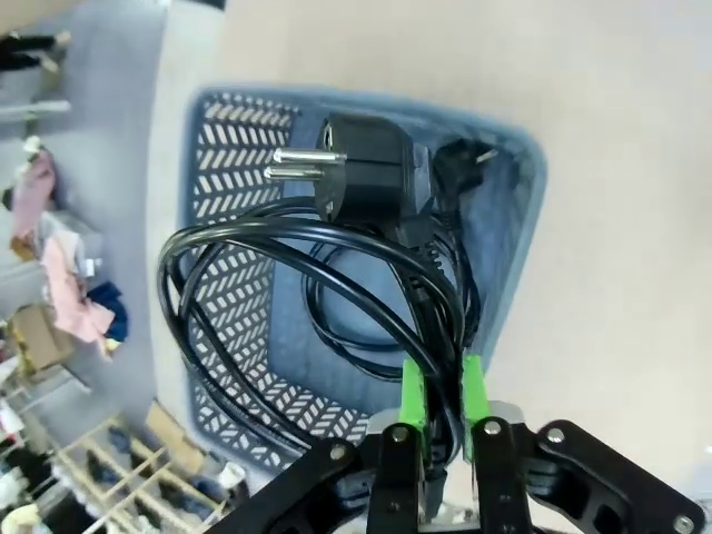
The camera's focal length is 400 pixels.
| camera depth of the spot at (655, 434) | 0.289m |
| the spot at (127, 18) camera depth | 1.477m |
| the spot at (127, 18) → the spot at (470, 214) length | 2.086m |
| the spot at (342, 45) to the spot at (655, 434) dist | 0.462m |
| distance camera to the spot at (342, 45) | 0.309m |
